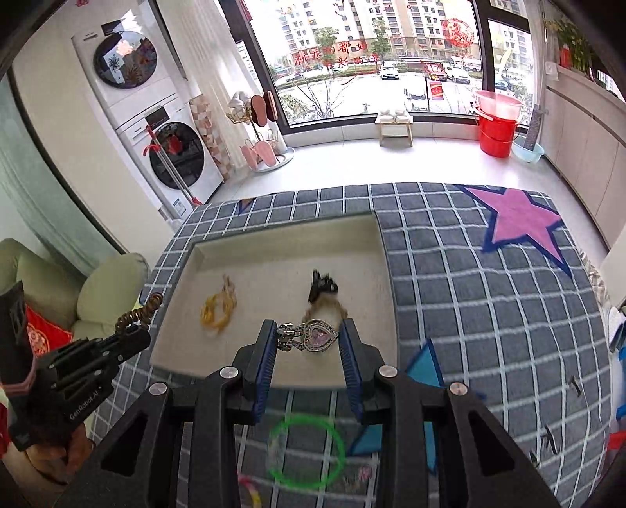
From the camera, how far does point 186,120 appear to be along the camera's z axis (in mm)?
1343

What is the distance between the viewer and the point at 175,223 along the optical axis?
1200mm

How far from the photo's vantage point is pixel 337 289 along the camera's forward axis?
270 mm

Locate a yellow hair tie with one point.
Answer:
(216, 312)

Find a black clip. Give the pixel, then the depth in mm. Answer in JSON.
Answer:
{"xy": [322, 287], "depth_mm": 264}

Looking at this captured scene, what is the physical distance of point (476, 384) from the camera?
0.16 meters

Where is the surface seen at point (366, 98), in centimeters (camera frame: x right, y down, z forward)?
(46.4, -130.4, 149.0)

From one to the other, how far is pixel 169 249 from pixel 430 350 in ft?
1.56

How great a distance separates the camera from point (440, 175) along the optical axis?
1.19m

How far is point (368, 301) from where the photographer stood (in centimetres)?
25.3

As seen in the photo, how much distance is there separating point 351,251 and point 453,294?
0.14 m

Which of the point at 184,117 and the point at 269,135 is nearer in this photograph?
the point at 184,117

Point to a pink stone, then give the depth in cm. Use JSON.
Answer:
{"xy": [319, 336], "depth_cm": 12.7}

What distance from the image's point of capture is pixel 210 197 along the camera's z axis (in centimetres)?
176.1

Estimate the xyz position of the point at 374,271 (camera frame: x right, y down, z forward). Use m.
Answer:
(0.080, 0.005, 0.275)

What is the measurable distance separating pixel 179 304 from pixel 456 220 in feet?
1.36

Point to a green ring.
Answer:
(307, 451)

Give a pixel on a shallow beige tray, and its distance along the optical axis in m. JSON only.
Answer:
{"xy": [274, 250], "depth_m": 0.337}

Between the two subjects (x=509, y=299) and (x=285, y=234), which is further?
(x=285, y=234)

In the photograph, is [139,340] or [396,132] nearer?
[139,340]

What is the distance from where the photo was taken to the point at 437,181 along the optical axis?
1.17m

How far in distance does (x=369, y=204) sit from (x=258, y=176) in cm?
157.9
